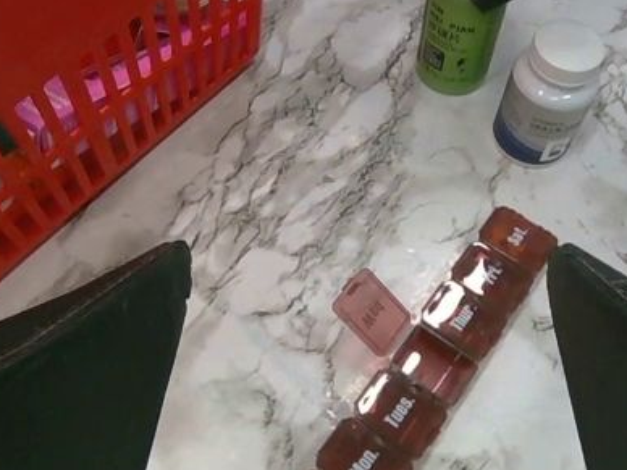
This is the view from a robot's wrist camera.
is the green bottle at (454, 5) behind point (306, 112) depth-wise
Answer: no
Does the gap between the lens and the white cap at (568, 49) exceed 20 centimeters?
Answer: yes
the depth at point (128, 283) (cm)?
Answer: 12.5
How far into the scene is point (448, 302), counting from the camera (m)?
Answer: 0.325
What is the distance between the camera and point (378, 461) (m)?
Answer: 0.294
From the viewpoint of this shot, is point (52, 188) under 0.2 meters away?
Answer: no
